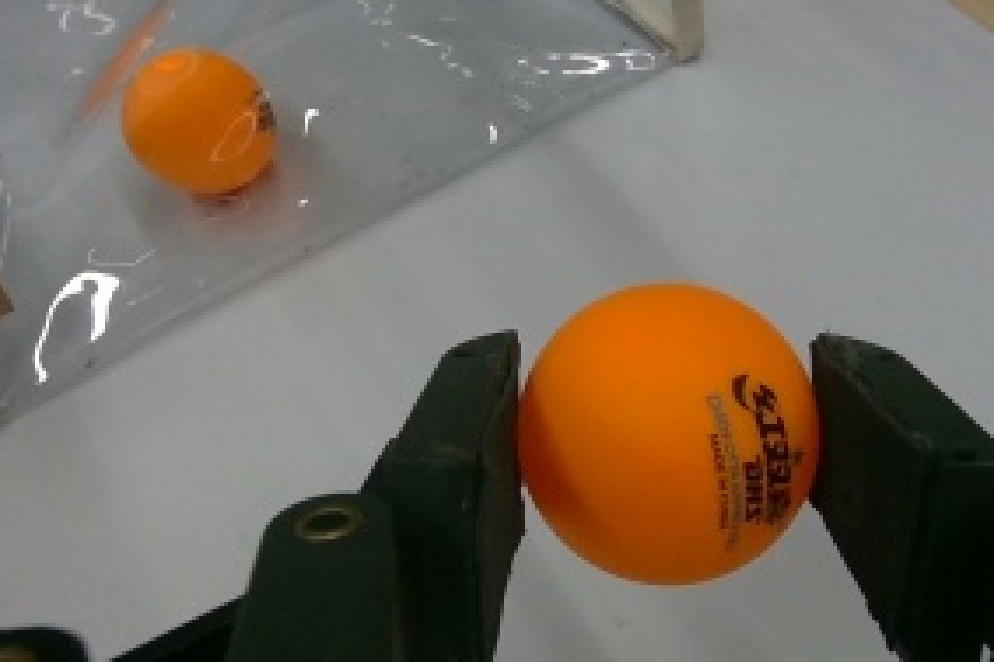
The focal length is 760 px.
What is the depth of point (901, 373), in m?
0.085
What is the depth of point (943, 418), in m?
0.074
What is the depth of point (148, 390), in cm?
19.8
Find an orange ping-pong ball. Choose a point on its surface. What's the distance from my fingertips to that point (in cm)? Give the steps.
Where the fingertips would meet: pixel (664, 393), depth: about 11.2 cm
Orange ping-pong ball: pixel (670, 432), depth: about 7.3 cm
Forward = object depth - fingertip depth = 7.3 - 11.2 = -3.9 cm
Right of the fingertips: about -0.2 cm
Down from the fingertips: about 0.1 cm
Straight-line distance = sqrt(forward^2 + right^2 + down^2) = sqrt((-3.9)^2 + (-0.2)^2 + 0.1^2) = 3.9 cm
